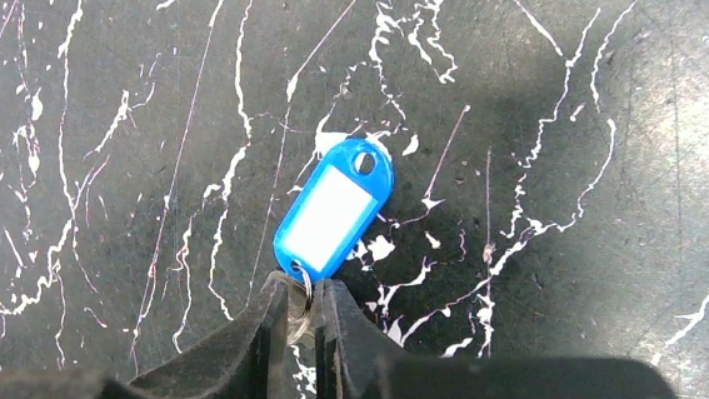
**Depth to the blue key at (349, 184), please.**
Roughly 137 mm.

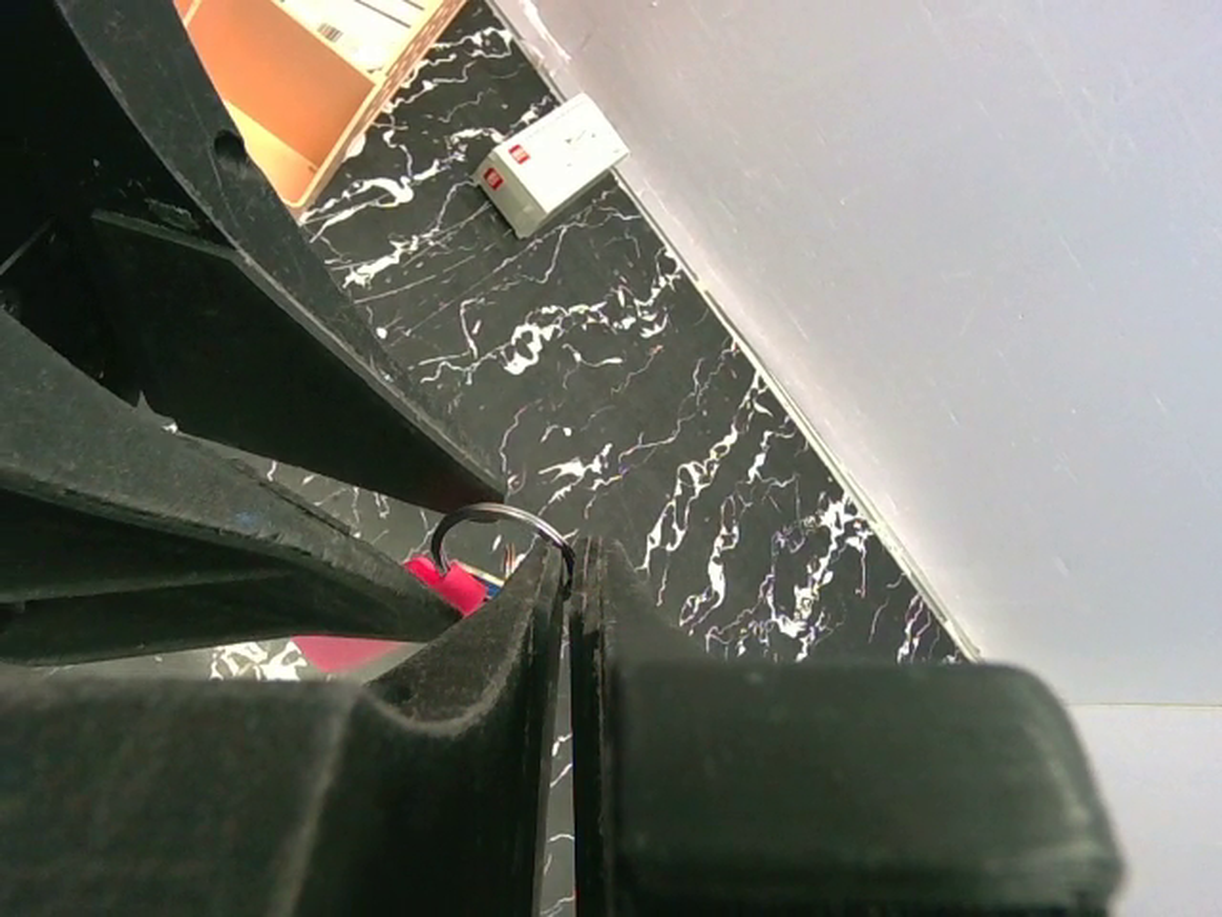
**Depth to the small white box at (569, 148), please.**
Roughly 528 mm.

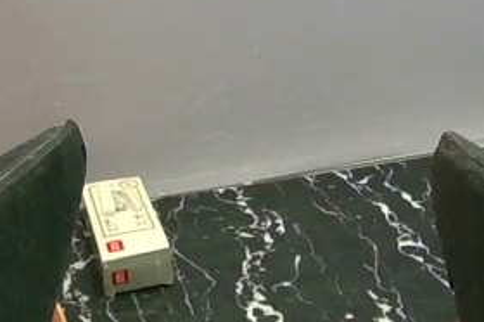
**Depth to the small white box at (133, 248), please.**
Roughly 522 mm.

